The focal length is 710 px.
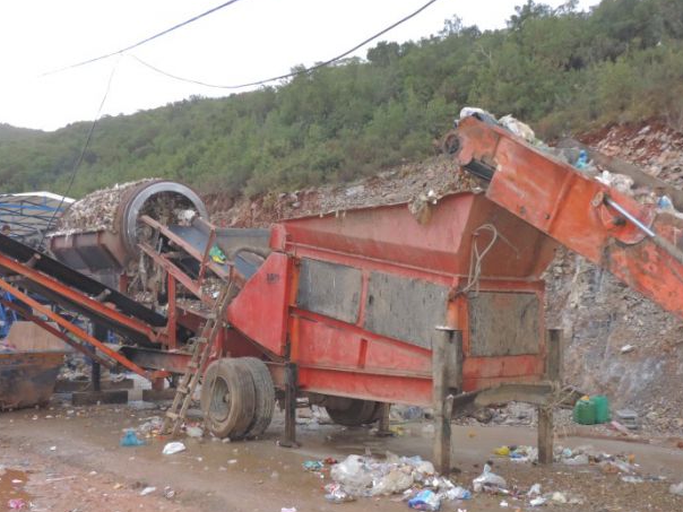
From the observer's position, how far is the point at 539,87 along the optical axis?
15774 millimetres

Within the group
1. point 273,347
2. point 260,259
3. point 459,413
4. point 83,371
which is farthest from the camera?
point 83,371

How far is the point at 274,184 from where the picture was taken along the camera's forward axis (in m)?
18.8

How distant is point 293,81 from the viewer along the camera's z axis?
24.4 m

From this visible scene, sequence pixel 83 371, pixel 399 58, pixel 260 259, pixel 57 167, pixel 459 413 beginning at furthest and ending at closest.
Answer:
pixel 57 167
pixel 399 58
pixel 83 371
pixel 260 259
pixel 459 413

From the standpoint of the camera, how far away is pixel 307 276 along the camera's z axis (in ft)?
22.3

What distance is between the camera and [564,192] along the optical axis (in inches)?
179

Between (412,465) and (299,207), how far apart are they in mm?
12406

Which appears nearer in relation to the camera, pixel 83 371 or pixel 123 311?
pixel 123 311

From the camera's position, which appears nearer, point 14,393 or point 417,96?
point 14,393

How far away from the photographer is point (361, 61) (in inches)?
1058

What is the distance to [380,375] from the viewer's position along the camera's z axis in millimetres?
6022

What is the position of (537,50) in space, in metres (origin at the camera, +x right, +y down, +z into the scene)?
(4.73, -4.97, 17.21)

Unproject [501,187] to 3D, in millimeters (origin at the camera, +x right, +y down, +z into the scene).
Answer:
(1104, -476, 4908)

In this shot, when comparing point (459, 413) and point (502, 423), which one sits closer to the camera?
point (459, 413)

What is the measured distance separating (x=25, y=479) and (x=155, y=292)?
351 centimetres

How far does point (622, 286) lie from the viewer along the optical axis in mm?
10018

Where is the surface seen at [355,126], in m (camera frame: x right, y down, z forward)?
(0.40, -3.70, 20.21)

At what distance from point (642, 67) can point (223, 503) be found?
40.2 ft

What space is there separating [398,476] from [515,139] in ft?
8.41

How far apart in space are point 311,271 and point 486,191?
225 cm

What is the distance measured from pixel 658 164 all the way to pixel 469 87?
8105mm

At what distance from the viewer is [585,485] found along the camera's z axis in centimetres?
541
